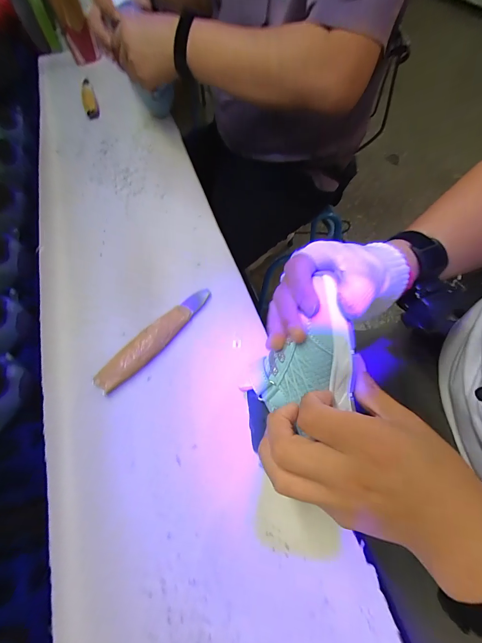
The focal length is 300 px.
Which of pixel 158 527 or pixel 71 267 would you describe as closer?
pixel 158 527

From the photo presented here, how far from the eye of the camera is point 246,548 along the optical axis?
255 millimetres

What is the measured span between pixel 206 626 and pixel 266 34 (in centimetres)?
62.9

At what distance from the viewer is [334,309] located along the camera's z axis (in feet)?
0.74

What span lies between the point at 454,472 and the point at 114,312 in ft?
1.23

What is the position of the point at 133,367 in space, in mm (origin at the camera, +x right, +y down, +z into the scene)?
(-119, 51, 328)

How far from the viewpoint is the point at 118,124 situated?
591 millimetres

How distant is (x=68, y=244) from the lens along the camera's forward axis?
0.43 meters

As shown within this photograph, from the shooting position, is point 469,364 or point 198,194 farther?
point 198,194

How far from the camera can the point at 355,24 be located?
361mm

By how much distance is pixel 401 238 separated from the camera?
30.6 centimetres

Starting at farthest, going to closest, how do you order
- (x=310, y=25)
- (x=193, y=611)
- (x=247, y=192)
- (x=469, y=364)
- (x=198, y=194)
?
(x=247, y=192) > (x=198, y=194) > (x=310, y=25) > (x=469, y=364) > (x=193, y=611)

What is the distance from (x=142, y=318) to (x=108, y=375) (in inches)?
3.37

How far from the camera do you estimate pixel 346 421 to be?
0.637 feet

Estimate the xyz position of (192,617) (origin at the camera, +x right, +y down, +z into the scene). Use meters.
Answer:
(-0.039, 0.234, 0.235)

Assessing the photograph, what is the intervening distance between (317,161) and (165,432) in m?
0.63

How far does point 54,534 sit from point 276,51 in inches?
23.41

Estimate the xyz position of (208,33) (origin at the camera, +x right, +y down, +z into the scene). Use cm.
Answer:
(-4.4, -39.2, 40.3)

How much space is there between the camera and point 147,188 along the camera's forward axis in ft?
1.65

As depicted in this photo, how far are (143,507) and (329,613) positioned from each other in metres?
0.17

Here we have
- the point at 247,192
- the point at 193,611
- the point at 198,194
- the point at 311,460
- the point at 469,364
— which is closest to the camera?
the point at 311,460

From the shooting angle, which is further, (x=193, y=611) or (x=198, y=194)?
(x=198, y=194)

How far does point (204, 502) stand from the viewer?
0.899ft
